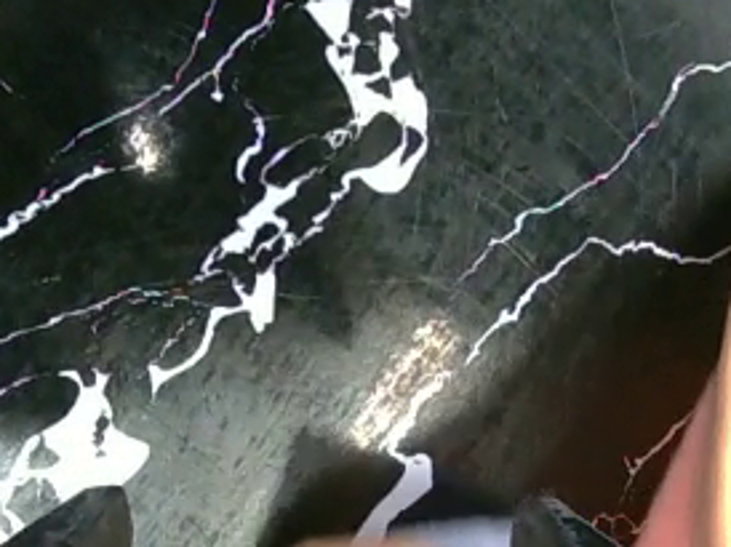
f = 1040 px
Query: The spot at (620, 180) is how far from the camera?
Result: About 0.176 metres.
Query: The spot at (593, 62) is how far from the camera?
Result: About 0.167 metres.
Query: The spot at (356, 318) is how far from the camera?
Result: About 0.168 metres.
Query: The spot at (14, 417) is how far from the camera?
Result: About 0.153 metres.
